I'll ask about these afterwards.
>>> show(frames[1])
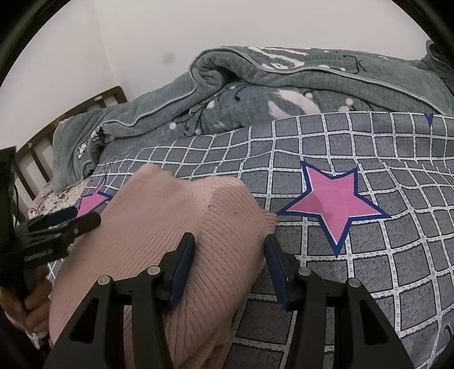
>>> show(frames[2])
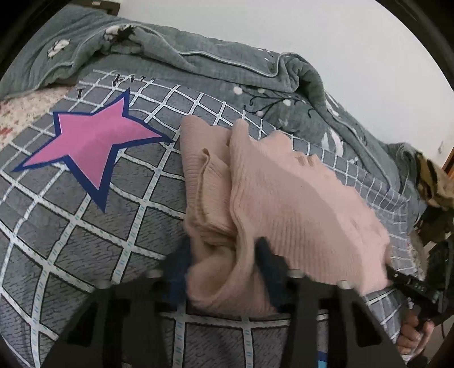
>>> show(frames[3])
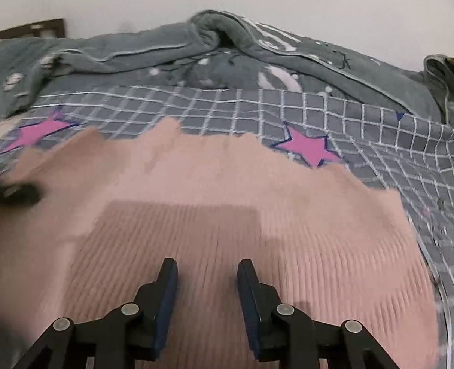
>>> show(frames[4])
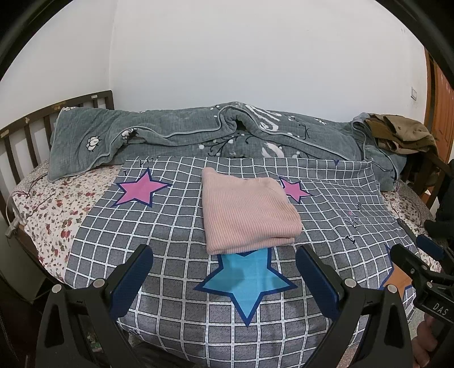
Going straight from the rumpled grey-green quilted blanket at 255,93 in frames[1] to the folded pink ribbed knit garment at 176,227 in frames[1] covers 27.1 centimeters.
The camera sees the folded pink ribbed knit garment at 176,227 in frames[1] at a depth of 13.2 centimeters.
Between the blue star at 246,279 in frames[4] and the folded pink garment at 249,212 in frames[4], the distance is 13.0 centimeters.
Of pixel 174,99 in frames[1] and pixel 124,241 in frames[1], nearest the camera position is pixel 124,241 in frames[1].
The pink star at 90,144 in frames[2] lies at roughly 12.7 centimeters from the camera.
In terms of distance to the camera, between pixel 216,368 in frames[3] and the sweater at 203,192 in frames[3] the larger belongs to the sweater at 203,192 in frames[3].
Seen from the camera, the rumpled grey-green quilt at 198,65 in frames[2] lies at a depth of 26.1 centimeters.
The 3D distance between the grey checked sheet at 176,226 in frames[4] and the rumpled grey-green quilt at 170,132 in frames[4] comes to 40.6 centimeters.
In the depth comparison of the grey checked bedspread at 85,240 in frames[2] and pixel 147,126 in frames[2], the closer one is the grey checked bedspread at 85,240 in frames[2].
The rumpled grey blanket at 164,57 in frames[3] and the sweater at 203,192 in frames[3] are 40.4 centimeters apart.
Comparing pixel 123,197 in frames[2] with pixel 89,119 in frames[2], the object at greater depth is pixel 89,119 in frames[2].
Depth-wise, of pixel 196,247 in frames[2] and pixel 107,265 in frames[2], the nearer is pixel 107,265 in frames[2].
